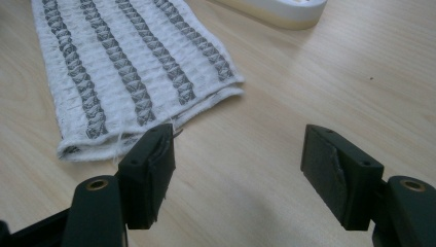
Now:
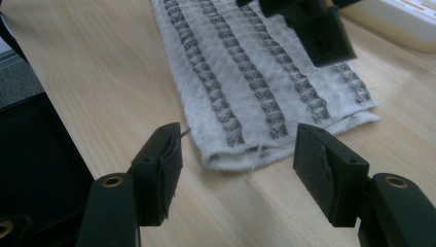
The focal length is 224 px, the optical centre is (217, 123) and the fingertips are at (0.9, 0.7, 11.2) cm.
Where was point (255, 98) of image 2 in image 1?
[127, 91]
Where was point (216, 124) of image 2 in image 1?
[84, 120]
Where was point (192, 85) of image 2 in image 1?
[65, 88]
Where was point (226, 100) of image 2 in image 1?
[98, 97]
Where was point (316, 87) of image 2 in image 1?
[187, 73]
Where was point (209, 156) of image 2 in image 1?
[61, 150]
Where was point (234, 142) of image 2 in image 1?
[99, 134]
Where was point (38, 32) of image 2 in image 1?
out of view
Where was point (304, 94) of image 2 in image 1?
[177, 80]
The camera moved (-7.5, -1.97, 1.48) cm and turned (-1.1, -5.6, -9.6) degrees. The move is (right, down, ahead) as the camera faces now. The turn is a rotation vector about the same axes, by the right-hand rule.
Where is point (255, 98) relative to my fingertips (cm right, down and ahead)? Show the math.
In image 1: (127, 91)
Lens distortion: small
With the camera's turn undone = (127, 91) rotated by (1.1, 5.6, 9.6) degrees = (158, 75)
Disparity in x = 158 − 255 = -97 px
Pixels from centre = 158 − 217 = -59 px
Depth = (focal length × move right − pixels from centre × move ahead) / disparity = (224 × (-7.5) − (-59) × 1.48) / (-97) = (-1680 − (-87.32)) / (-97) = -1592.68 / (-97) = 16.4 cm
Right of the camera = (x − centre x) × depth / focal length = (255 − 217) × 16.4 / 224 = 2.8 cm
Down from the camera = (y − centre y) × depth / focal length = (98 − 123) × 16.4 / 224 = -1.8 cm
Offset = (right, down, depth) − fingertips = (2.8, -1.8, 16.4) − (0.9, 0.7, 11.2) = (1.9, -2.5, 5.2) cm
Between the fingers? no
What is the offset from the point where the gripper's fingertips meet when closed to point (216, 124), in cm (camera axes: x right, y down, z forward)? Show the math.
In image 1: (84, 120)
Lens distortion: small
With the camera's turn undone = (84, 120) rotated by (1.1, 5.6, 9.6) degrees = (114, 97)
Disparity in x = 114 − 216 = -102 px
Pixels from centre = 114 − 217 = -103 px
Depth = (focal length × move right − pixels from centre × move ahead) / disparity = (224 × (-7.5) − (-103) × 1.48) / (-102) = (-1680 − (-152.44)) / (-102) = -1527.56 / (-102) = 15.0 cm
Right of the camera = (x − centre x) × depth / focal length = (216 − 217) × 15.0 / 224 = -0.1 cm
Down from the camera = (y − centre y) × depth / focal length = (124 − 123) × 15.0 / 224 = 0.1 cm
Offset = (right, down, depth) − fingertips = (-0.1, 0.1, 15.0) − (0.9, 0.7, 11.2) = (-1.0, -0.6, 3.8) cm
Between the fingers? no
